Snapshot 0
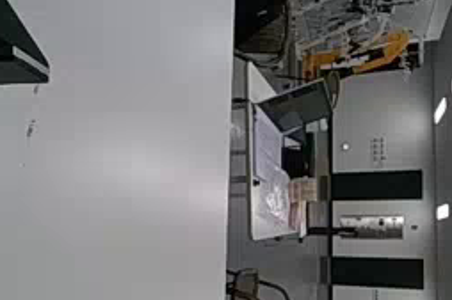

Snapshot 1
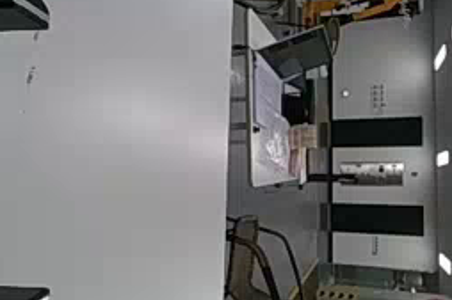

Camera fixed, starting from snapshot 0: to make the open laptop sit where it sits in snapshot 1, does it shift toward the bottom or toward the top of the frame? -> Toward the top.
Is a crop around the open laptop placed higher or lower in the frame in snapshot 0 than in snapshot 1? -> Lower.
